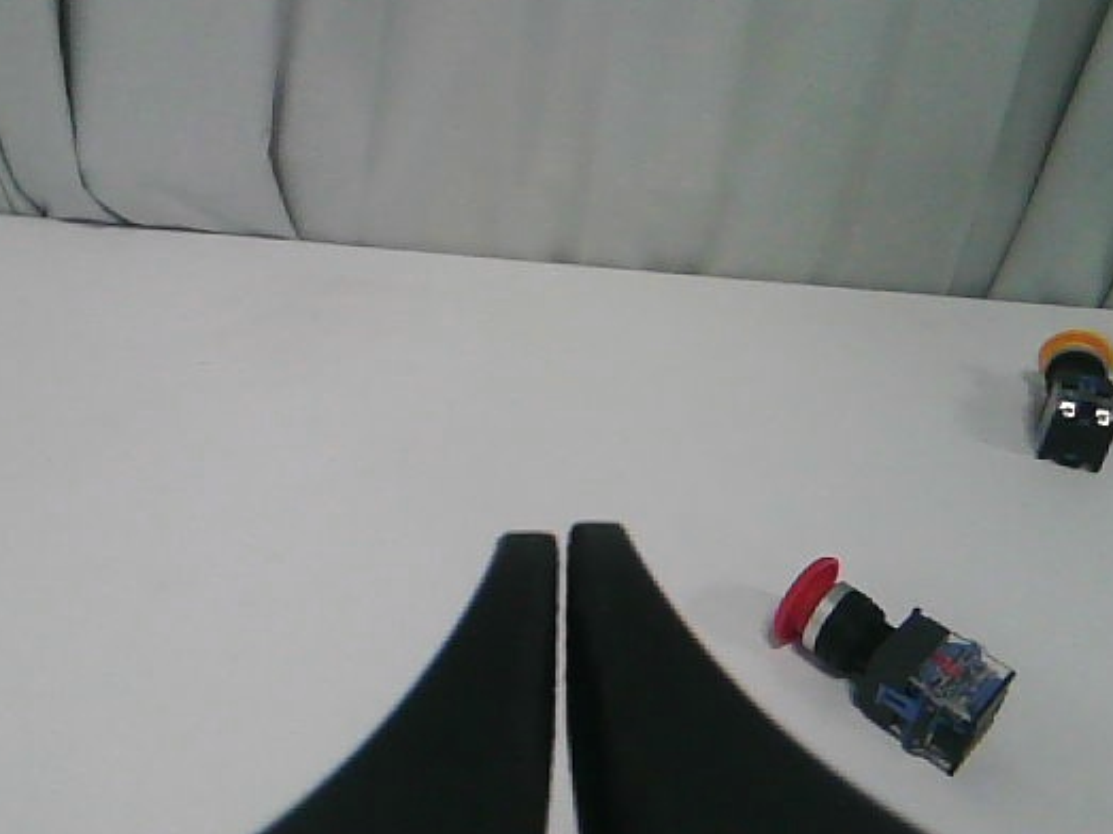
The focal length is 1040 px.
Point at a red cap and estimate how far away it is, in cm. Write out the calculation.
Position in the image: (814, 584)
Endpoints: (776, 640), (829, 558)
Size in pixels = √((829 − 776)² + (640 − 558)²) = 98 px
Actual size ≈ 3.6 cm
Distance from the camera = focal length × actual size / size in pixels = 1040 × 3.6 / 98 = 38.2 cm
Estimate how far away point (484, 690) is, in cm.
8.1
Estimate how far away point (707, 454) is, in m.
0.512
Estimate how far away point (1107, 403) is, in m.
0.518
